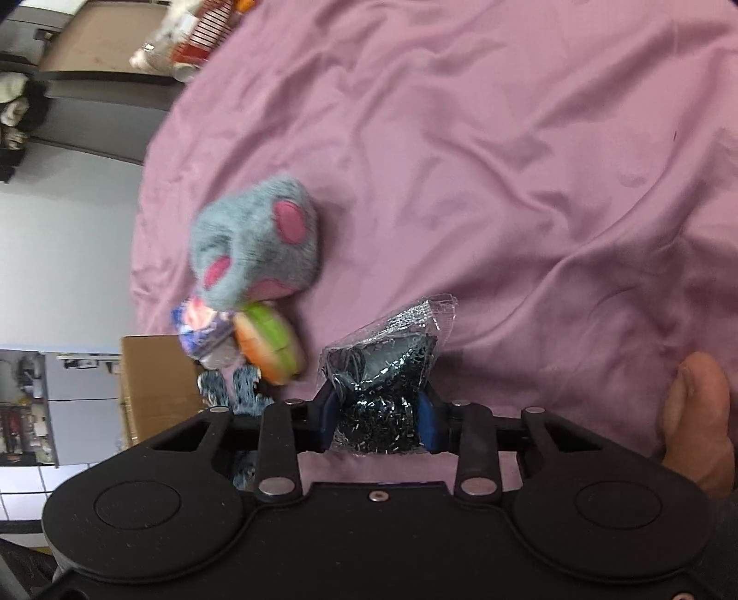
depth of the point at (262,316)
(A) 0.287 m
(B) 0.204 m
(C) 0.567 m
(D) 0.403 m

(B) 0.204 m

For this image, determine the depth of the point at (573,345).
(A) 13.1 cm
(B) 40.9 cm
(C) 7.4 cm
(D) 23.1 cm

(A) 13.1 cm

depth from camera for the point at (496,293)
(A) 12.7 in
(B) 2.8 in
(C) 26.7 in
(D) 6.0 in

(D) 6.0 in

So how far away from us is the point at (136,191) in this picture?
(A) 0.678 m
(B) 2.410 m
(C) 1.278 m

(C) 1.278 m

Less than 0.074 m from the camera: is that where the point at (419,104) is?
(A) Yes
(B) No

(B) No

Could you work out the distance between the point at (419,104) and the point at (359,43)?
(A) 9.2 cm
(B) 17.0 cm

(A) 9.2 cm

